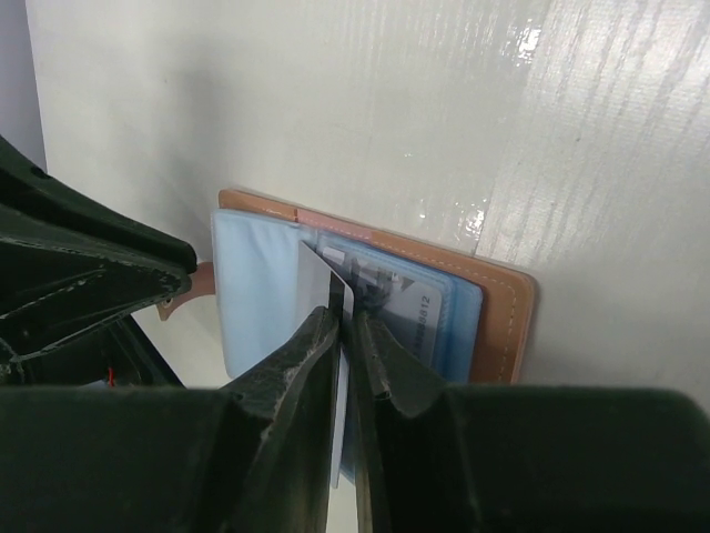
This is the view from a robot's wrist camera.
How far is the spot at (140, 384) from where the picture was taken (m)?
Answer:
Close to 0.368 m.
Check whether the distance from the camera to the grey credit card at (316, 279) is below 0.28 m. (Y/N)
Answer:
Y
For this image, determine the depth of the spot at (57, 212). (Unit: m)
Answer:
Depth: 0.189 m.
